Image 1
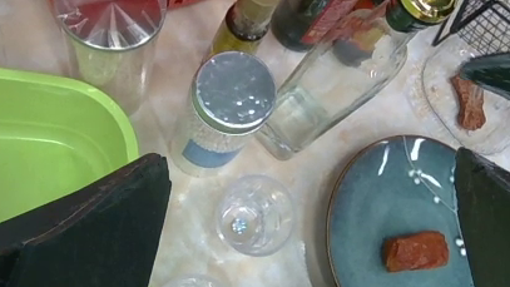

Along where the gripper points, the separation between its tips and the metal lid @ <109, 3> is 6.6 in.
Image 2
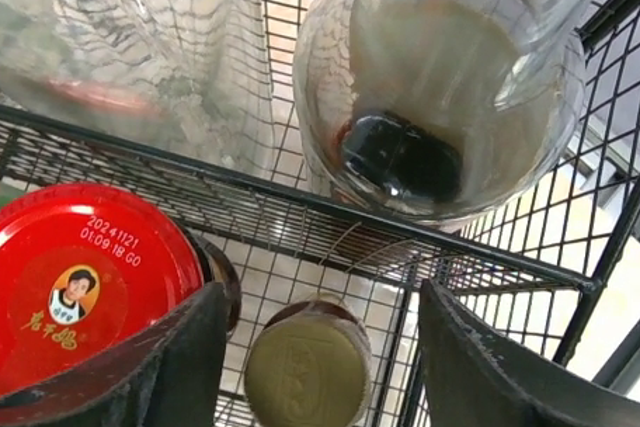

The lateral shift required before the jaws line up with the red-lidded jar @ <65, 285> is 2.6 in left.
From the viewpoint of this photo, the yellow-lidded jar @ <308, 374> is 5.0 in away.
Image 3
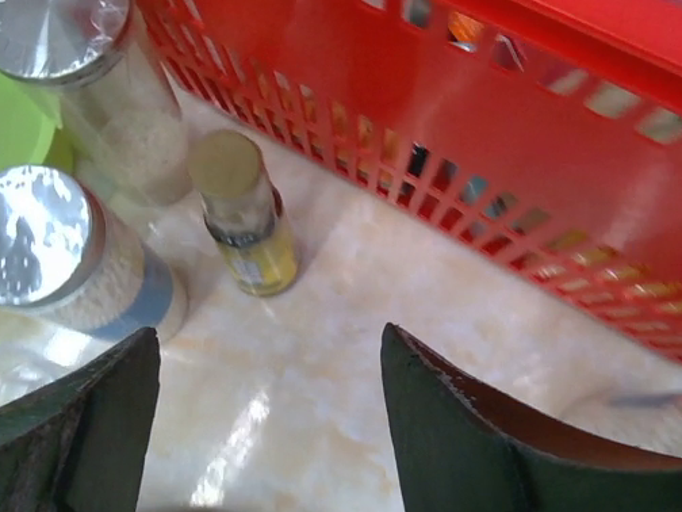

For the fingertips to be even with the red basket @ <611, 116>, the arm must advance 1.8 in.
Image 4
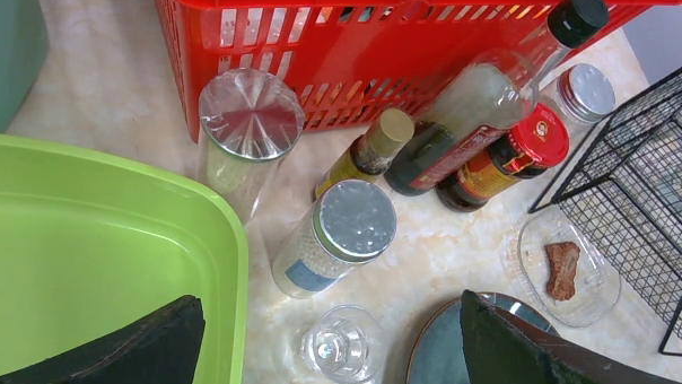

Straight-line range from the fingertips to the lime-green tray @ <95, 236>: 11.9 in.
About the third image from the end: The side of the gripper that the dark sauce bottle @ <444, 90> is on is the right.
